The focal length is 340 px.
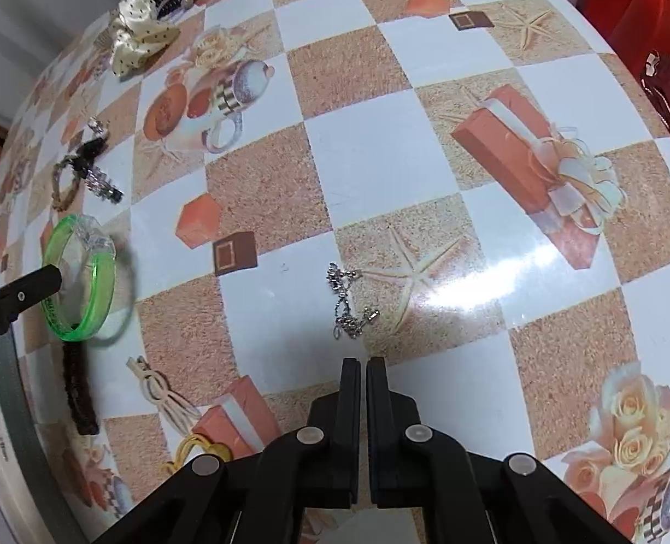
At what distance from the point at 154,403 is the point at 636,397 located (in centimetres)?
26.1

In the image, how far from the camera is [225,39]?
0.208 m

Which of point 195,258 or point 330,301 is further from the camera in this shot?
point 195,258

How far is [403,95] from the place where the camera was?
0.162 m

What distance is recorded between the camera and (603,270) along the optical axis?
0.121m

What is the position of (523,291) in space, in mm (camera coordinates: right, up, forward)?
(83, -8, 132)

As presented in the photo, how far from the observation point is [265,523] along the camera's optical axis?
0.049 meters

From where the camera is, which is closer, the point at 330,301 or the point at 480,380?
the point at 480,380

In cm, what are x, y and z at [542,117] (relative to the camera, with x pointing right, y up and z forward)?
(10.8, 8.4, 14.0)

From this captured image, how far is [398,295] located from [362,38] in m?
0.163

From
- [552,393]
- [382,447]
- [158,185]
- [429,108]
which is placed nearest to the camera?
[382,447]

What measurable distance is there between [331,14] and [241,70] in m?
0.075

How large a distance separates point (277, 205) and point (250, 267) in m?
0.034

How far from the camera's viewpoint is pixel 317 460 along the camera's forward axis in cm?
7.2

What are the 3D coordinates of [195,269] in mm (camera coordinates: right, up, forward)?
(-76, 2, 173)

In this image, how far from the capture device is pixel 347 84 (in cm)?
17.1

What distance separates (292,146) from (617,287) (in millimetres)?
181

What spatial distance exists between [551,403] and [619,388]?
39 millimetres

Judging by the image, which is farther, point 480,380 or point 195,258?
point 195,258

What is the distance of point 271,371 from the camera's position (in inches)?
6.05

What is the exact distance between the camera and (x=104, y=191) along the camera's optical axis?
207 mm

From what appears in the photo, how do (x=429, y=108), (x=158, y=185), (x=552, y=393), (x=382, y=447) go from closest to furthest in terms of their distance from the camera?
(x=382, y=447) < (x=552, y=393) < (x=429, y=108) < (x=158, y=185)

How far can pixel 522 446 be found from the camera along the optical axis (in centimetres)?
11.9
